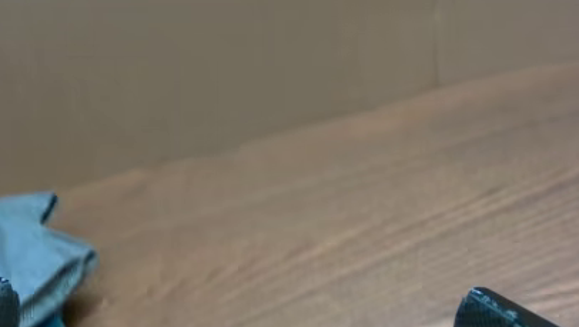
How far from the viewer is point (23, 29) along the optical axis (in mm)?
500

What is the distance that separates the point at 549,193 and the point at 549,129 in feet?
0.426

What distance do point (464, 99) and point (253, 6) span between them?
0.307m

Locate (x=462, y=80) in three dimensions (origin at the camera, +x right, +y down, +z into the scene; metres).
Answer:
(0.249, -0.121, 0.694)

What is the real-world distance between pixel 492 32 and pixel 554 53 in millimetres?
115

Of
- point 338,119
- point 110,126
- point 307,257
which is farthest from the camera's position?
point 338,119

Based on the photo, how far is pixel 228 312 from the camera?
36.4 centimetres

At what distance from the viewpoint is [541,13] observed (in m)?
0.680

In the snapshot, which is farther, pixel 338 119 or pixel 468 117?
pixel 338 119

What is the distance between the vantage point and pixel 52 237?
1.178ft

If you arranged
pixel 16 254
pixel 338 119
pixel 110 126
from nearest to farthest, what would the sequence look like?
pixel 16 254, pixel 110 126, pixel 338 119

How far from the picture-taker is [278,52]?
59.8 centimetres

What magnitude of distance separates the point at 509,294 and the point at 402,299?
0.071 meters

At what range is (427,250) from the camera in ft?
1.290

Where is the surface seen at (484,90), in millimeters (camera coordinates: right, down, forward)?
(262, -100, 653)

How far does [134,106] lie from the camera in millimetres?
577

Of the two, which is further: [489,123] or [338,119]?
[338,119]

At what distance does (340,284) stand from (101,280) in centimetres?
21.9

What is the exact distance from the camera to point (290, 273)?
0.394 meters

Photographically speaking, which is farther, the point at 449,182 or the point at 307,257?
the point at 449,182

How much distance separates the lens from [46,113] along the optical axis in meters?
0.550

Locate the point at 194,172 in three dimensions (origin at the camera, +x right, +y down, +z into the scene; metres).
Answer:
(-0.122, 0.011, 0.584)

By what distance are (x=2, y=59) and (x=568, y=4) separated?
760mm
